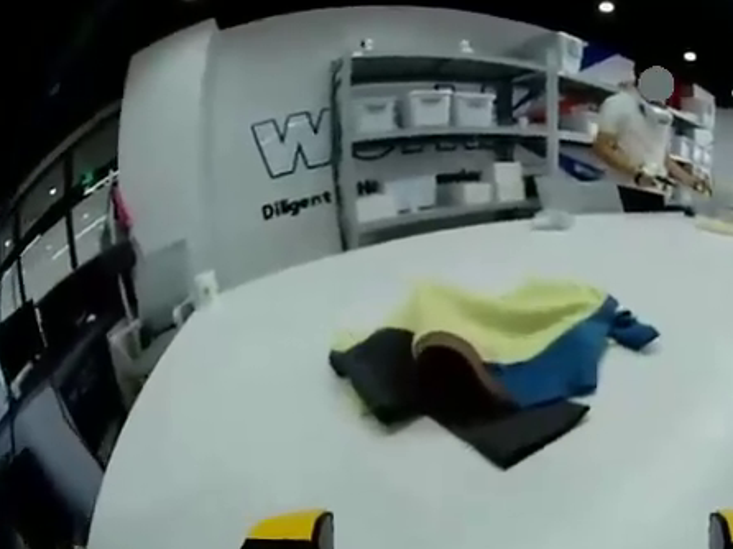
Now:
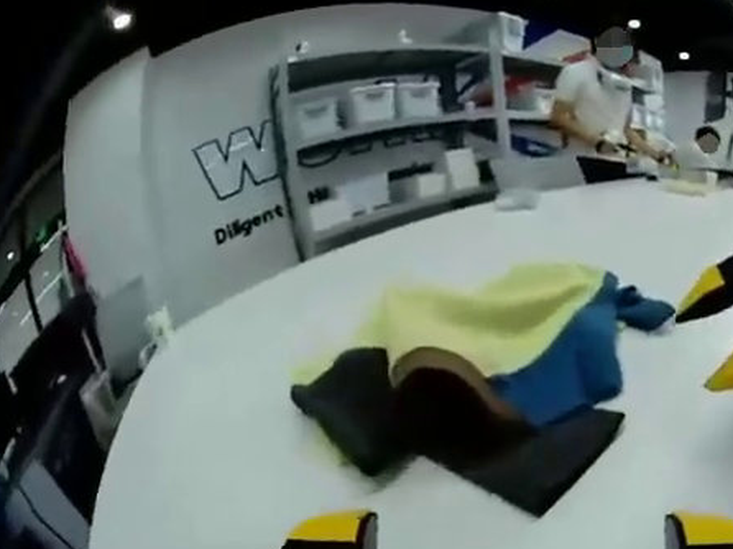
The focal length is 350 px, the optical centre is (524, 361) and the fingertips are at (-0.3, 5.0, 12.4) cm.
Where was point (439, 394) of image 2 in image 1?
[447, 370]
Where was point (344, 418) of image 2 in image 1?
[372, 379]
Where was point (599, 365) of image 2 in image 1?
[581, 369]
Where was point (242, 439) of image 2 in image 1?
[279, 389]
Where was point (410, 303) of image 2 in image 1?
[437, 297]
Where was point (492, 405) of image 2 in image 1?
[486, 383]
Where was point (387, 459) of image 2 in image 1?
[400, 413]
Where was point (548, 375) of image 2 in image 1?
[538, 370]
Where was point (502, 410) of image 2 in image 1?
[494, 388]
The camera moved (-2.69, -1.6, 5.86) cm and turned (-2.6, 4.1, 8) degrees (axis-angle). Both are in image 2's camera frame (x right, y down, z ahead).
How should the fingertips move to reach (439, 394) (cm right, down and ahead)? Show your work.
Match in image 1: (447, 370)
Lens distortion: small
Corrected for the turn = (447, 370) rotated by (2.6, -4.1, -8) degrees = (421, 367)
Disparity in y = 367 − 394 = -27 px
Pixels from centre = 367 − 361 = 6 px
Depth = (focal length × move down − pixels from centre × move ahead) / disparity = (350 × (-1.6) − 6 × 5.86) / (-27) = (-560 − 35.16) / (-27) = -595.16 / (-27) = 22.0 cm
Right of the camera = (x − centre x) × depth / focal length = (439 − 524) × 22.0 / 350 = -5.3 cm
Down from the camera = (y − centre y) × depth / focal length = (394 − 361) × 22.0 / 350 = 2.1 cm
From the fingertips = (right, down, depth) − fingertips = (-5.3, 2.1, 22.0) − (-0.3, 5.0, 12.4) = (-5.0, -2.9, 9.6) cm
Between the fingers? no
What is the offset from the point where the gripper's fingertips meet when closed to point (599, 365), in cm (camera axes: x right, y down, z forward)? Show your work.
Match in image 1: (581, 369)
Lens distortion: small
Corrected for the turn = (581, 369) rotated by (2.6, -4.1, -8) degrees = (555, 347)
Disparity in x = 555 − 599 = -44 px
Pixels from centre = 555 − 524 = 31 px
Depth = (focal length × move right − pixels from centre × move ahead) / disparity = (350 × (-2.69) − 31 × 5.86) / (-44) = (-941.5 − 181.66) / (-44) = -1123.16 / (-44) = 25.5 cm
Right of the camera = (x − centre x) × depth / focal length = (599 − 524) × 25.5 / 350 = 5.5 cm
Down from the camera = (y − centre y) × depth / focal length = (365 − 361) × 25.5 / 350 = 0.3 cm
From the fingertips = (right, down, depth) − fingertips = (5.5, 0.3, 25.5) − (-0.3, 5.0, 12.4) = (5.8, -4.7, 13.1) cm
Between the fingers? no
